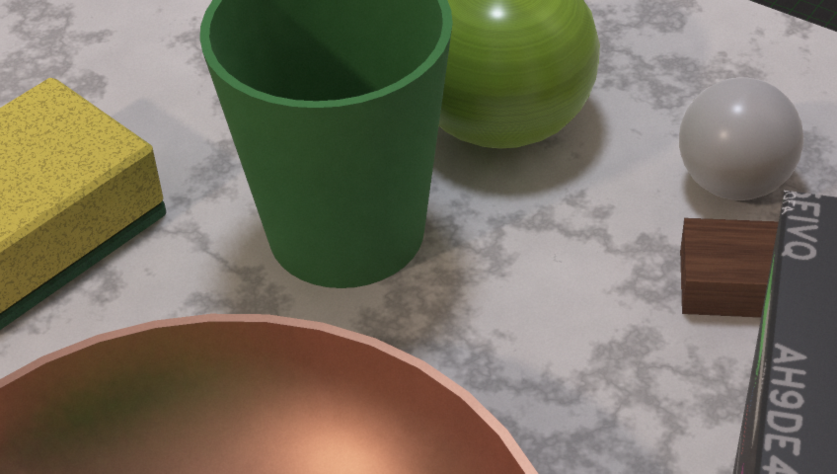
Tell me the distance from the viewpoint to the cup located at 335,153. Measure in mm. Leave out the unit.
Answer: 481
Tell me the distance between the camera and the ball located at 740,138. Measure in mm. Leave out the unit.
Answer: 531
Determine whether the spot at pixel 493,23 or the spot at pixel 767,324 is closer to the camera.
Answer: spot at pixel 767,324
